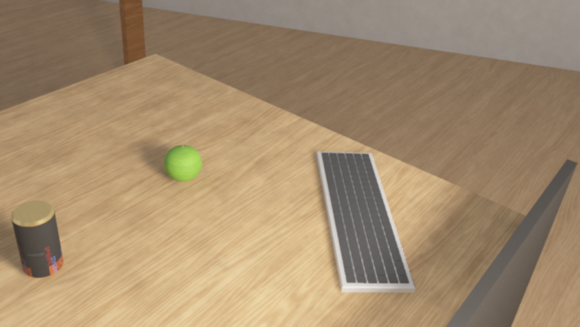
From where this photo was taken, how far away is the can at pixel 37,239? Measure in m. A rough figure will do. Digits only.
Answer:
0.98
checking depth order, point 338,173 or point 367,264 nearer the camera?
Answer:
point 367,264
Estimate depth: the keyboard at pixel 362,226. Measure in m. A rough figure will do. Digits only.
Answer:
1.18
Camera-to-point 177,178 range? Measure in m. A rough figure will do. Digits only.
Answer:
1.26
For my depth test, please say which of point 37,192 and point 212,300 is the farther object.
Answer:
point 37,192
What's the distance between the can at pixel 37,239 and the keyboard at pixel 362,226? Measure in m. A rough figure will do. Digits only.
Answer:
0.59
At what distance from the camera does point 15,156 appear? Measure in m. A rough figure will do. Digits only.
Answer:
1.32
